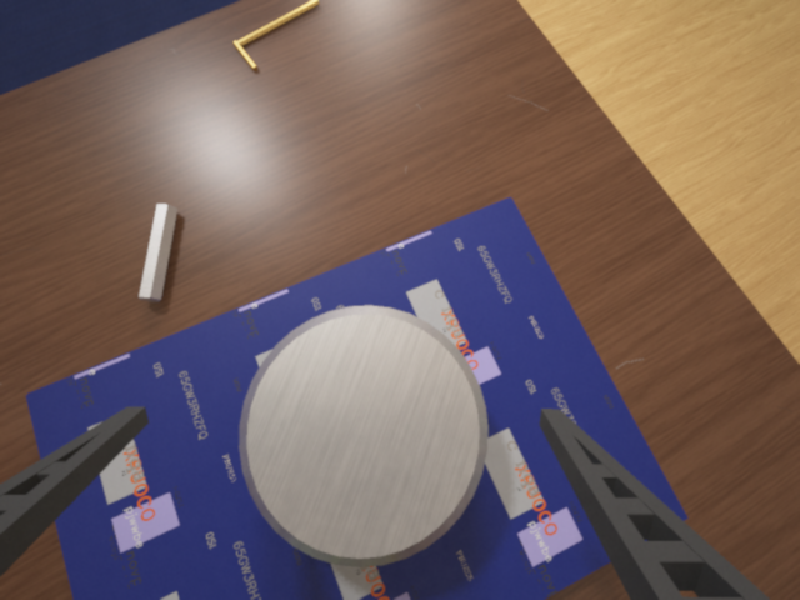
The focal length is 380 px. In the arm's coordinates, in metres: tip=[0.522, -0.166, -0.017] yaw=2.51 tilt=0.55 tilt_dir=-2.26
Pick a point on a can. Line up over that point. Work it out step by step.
Can: at (363, 436)
Spot straight below the gripper: (353, 409)
Gap right in the picture ≈ 0.003 m
Gap up in the picture ≈ -0.009 m
Picture right, in the arm's axes = (cos(yaw), sin(yaw)) = (cos(2.51), sin(2.51)) = (-0.807, 0.590)
Picture up, in the arm's axes = (-sin(yaw), cos(yaw)) = (-0.590, -0.807)
Move = gap right · picture right + gap up · picture up = 0.003 · (-0.807, 0.590) + (-0.009) · (-0.590, -0.807) = (0.003, 0.009) m
Target = tip + move = (0.522, -0.166) + (0.003, 0.009) = (0.525, -0.157) m
Distance to move = √(0.003² + 0.009²) = 0.009 m
Lined up before moving (within 0.02 m)? 0.009 < 0.02, so yes
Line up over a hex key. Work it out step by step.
Hex key: at (269, 29)
Spot straight below the gripper: (353, 409)
Gap right in the picture ≈ -0.056 m
Gap up in the picture ≈ 0.202 m
Picture right, in the arm's axes = (cos(yaw), sin(yaw)) = (cos(2.51), sin(2.51)) = (-0.807, 0.590)
Picture up, in the arm's axes = (-sin(yaw), cos(yaw)) = (-0.590, -0.807)
Move = gap right · picture right + gap up · picture up = -0.056 · (-0.807, 0.590) + 0.202 · (-0.590, -0.807) = (-0.074, -0.196) m
Target = tip + move = (0.522, -0.166) + (-0.074, -0.196) = (0.448, -0.362) m
Distance to move = √((-0.074)² + (-0.196)²) = 0.210 m
Lined up before moving (within 0.02 m)? 0.210 ≥ 0.02, so no
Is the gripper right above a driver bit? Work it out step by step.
Driver bit: at (158, 254)
Spot straight below the gripper: (353, 409)
Gap right in the picture ≈ -0.094 m
Gap up in the picture ≈ 0.066 m
Picture right, in the arm's axes = (cos(yaw), sin(yaw)) = (cos(2.51), sin(2.51)) = (-0.807, 0.590)
Picture up, in the arm's axes = (-sin(yaw), cos(yaw)) = (-0.590, -0.807)
Move = gap right · picture right + gap up · picture up = -0.094 · (-0.807, 0.590) + 0.066 · (-0.590, -0.807) = (0.037, -0.109) m
Target = tip + move = (0.522, -0.166) + (0.037, -0.109) = (0.559, -0.275) m
Distance to move = √(0.037² + (-0.109)²) = 0.115 m
Lined up (within 0.02 m)? 0.115 ≥ 0.02, so no
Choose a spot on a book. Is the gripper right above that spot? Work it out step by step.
Book: at (200, 379)
Spot straight below the gripper: (353, 409)
Gap right in the picture ≈ -0.068 m
Gap up in the picture ≈ 0.010 m
Picture right, in the arm's axes = (cos(yaw), sin(yaw)) = (cos(2.51), sin(2.51)) = (-0.807, 0.590)
Picture up, in the arm's axes = (-sin(yaw), cos(yaw)) = (-0.590, -0.807)
Move = gap right · picture right + gap up · picture up = -0.068 · (-0.807, 0.590) + 0.010 · (-0.590, -0.807) = (0.049, -0.048) m
Target = tip + move = (0.522, -0.166) + (0.049, -0.048) = (0.571, -0.214) m
Distance to move = √(0.049² + (-0.048)²) = 0.069 m
Lined up (within 0.02 m)? 0.069 ≥ 0.02, so no
